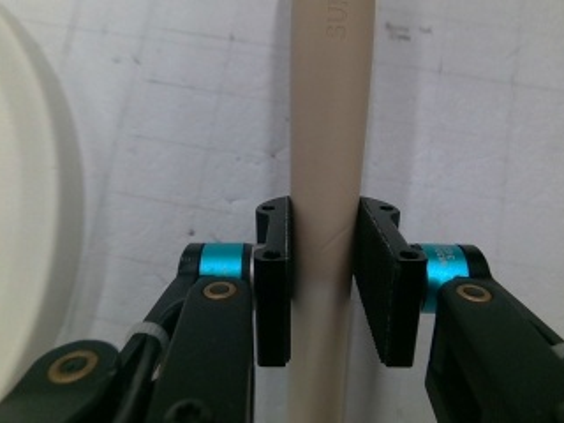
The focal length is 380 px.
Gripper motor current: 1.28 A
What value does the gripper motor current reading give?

The gripper motor current reading is 1.28 A.

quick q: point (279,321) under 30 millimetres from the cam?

No.

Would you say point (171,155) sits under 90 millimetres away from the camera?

No.

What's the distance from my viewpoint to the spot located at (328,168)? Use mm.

89

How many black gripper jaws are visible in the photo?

There are two black gripper jaws visible.

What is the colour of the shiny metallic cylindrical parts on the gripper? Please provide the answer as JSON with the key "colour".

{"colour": "blue"}

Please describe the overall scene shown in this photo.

A black robotic gripper is positioned with its jaws on either side of a long, beige, handle-like object. The object lies above a white surface marked with faint grid lines. Part of a round, off-white object is visible at the left edge.

